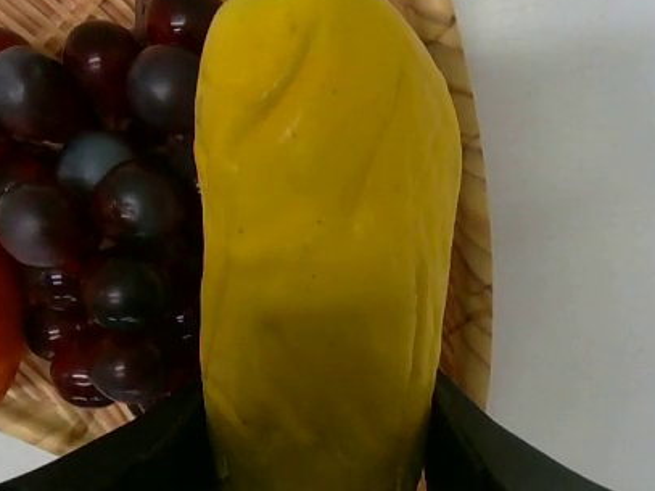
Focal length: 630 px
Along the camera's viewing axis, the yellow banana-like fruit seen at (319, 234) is 9.8 cm out.
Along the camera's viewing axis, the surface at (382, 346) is 10.3 cm out.
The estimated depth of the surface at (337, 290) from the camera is 10.0 cm.
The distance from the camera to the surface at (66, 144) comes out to 15.2 cm.
